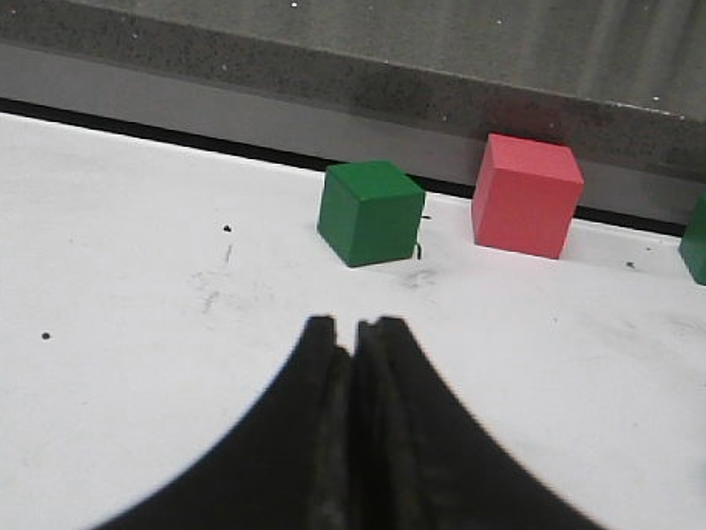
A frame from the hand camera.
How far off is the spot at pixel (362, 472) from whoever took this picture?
11.1 cm
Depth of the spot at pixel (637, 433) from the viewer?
38.7 cm
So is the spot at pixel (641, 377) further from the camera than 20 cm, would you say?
yes
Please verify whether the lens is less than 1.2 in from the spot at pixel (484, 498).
no
